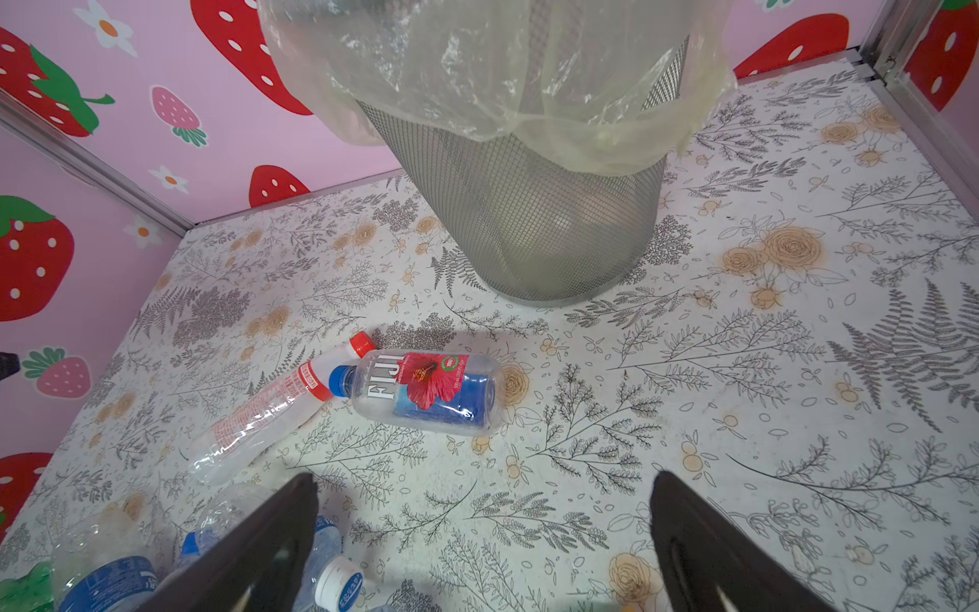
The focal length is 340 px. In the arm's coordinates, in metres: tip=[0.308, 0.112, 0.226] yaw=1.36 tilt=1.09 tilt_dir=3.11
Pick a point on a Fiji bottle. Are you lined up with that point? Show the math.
Fiji bottle: at (419, 389)
Where the gripper would land if lowered straight down: (575, 532)
Error right in the image ~ -0.108 m
Error up in the image ~ 0.093 m
Image right, in the arm's axes = (cos(yaw), sin(yaw)) = (cos(1.36), sin(1.36)) = (0.209, 0.978)
Image up, in the arm's axes = (-sin(yaw), cos(yaw)) = (-0.978, 0.209)
Move = error right * image right + error up * image up = -0.108 * (0.209, 0.978) + 0.093 * (-0.978, 0.209) = (-0.114, -0.086) m
Goal = tip + move = (0.308, 0.112) + (-0.114, -0.086) = (0.194, 0.026) m
Distance to move = sqrt((-0.114)**2 + (-0.086)**2) = 0.143 m
Lined up (within 0.02 m)? 0.143 >= 0.02, so no
